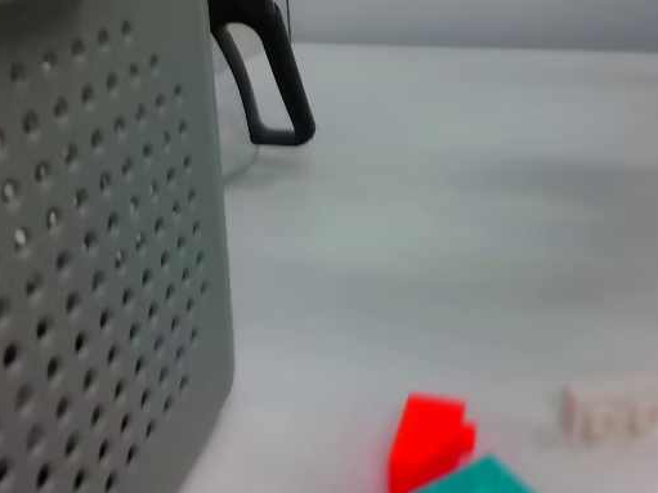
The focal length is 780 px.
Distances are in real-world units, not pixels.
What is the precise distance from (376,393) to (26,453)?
0.15m

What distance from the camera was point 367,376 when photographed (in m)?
0.30

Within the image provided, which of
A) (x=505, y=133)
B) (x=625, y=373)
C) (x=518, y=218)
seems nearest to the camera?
(x=625, y=373)

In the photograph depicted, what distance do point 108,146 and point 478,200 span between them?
0.29 metres

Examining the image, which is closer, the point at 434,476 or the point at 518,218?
the point at 434,476

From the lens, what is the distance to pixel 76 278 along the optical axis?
175 mm

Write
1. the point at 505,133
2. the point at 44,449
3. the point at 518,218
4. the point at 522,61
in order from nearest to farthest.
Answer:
1. the point at 44,449
2. the point at 518,218
3. the point at 505,133
4. the point at 522,61

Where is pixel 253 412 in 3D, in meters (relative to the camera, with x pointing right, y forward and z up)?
(-0.027, 0.283, -0.060)

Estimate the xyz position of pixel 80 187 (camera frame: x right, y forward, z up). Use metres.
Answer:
(-0.055, 0.174, 0.013)

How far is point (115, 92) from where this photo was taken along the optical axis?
0.600 feet

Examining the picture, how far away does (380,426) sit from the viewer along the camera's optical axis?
0.27 m

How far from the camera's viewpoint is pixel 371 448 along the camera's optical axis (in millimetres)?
263

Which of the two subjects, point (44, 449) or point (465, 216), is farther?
point (465, 216)

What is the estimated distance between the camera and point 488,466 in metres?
0.24

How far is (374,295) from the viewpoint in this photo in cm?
35.1

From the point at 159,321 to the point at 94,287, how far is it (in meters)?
0.03

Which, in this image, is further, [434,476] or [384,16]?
[384,16]

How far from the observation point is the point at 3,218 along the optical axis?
0.495 ft

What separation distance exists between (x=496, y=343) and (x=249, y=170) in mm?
234

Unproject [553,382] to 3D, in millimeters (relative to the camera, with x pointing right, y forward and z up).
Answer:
(82, 290, -50)

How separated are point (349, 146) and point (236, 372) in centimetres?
25.9

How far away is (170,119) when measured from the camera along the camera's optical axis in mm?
210

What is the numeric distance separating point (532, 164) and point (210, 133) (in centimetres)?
29.5
